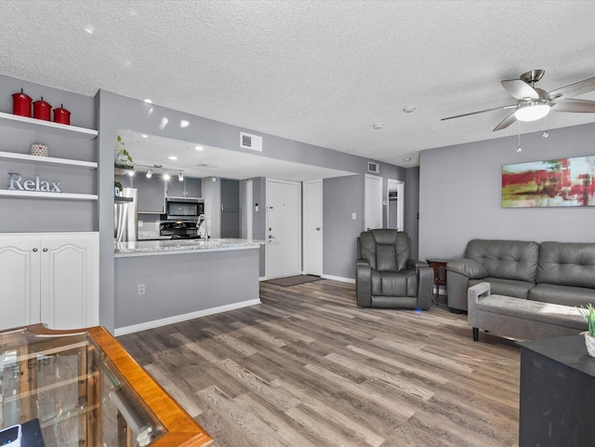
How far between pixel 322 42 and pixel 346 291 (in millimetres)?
4071

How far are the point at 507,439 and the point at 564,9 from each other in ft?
8.06

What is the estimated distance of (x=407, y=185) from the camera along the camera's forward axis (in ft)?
23.2

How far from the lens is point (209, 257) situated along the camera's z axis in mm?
4000

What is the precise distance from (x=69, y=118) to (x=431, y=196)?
5077 millimetres

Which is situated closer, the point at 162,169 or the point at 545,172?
the point at 545,172

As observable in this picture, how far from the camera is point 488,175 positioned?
4602 mm

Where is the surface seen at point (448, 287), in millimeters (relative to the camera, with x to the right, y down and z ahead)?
(2009, 847, 4031)

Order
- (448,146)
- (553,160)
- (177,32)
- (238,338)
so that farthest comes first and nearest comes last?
(448,146)
(553,160)
(238,338)
(177,32)

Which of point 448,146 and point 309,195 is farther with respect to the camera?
point 309,195

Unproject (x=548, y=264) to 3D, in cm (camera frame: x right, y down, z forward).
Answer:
(313, 50, 378)

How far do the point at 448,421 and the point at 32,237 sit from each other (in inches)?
133

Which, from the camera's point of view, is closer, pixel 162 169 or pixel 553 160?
pixel 553 160

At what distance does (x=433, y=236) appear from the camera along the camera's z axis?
521cm

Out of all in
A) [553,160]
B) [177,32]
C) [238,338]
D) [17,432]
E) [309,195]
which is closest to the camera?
[17,432]

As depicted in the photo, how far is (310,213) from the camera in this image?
6.79 metres

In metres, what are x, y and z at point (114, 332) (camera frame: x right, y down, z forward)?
(-1.89, 1.13, 3.13)

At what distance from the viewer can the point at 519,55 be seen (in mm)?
2252

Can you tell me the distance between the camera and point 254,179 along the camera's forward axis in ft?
20.7

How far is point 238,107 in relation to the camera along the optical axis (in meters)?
3.28

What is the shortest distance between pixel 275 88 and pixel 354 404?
265cm

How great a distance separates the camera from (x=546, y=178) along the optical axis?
4.10 metres

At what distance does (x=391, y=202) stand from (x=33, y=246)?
6.67 m
